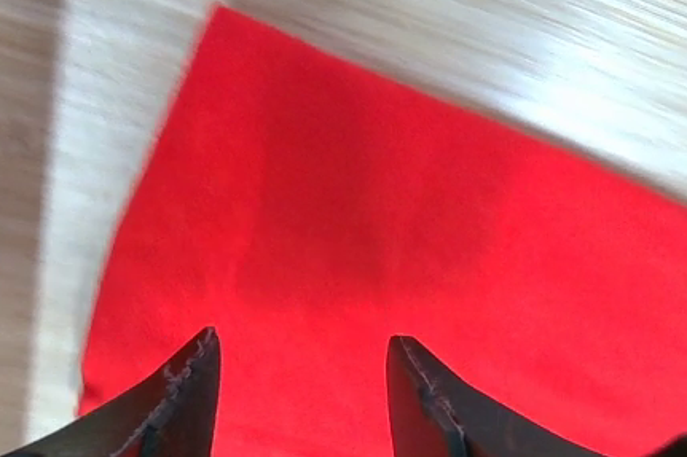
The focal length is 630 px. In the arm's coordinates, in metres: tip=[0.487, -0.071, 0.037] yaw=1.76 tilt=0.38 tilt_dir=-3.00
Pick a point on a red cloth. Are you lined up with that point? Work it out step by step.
Red cloth: pixel (322, 210)
Going straight down, the gripper lands at: (307, 315)
Error right in the picture ≈ 0.003 m
Error up in the picture ≈ 0.029 m
Picture right, in the arm's axes = (cos(yaw), sin(yaw)) = (cos(1.76), sin(1.76)) = (-0.188, 0.982)
Picture up, in the arm's axes = (-sin(yaw), cos(yaw)) = (-0.982, -0.188)
Move = error right × picture right + error up × picture up = 0.003 × (-0.188, 0.982) + 0.029 × (-0.982, -0.188) = (-0.029, -0.003) m
Target = tip + move = (0.487, -0.071) + (-0.029, -0.003) = (0.458, -0.074) m
Distance to move = √((-0.029)² + (-0.003)²) = 0.029 m
Lined up (within 0.02 m)? 0.029 ≥ 0.02, so no
